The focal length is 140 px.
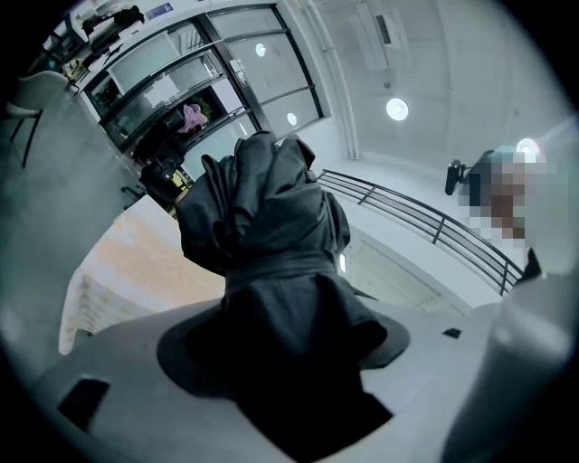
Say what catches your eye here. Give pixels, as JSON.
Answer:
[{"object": "umbrella", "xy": [260, 225]}]

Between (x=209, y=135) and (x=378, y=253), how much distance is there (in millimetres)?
3883

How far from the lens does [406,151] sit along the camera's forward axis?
2245 mm

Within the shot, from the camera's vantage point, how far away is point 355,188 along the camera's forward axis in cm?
265.3

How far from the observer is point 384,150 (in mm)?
2682

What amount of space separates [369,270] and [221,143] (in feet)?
13.825

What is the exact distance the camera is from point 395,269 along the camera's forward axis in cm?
204.7

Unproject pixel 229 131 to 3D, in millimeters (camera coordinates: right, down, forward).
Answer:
(-1193, -1995, 2252)

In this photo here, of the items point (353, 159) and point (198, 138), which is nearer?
point (198, 138)

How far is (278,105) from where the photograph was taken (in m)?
2.406

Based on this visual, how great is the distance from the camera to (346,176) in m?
2.958

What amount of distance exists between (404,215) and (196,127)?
13.341 feet

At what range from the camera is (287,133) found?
2.852 meters

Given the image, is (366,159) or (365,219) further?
(366,159)

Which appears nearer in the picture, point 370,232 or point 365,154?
point 370,232

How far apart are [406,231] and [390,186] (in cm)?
122.7

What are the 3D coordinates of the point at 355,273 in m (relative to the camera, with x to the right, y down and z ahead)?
(1.851, 1.201, 3.503)

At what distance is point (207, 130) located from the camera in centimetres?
200.3
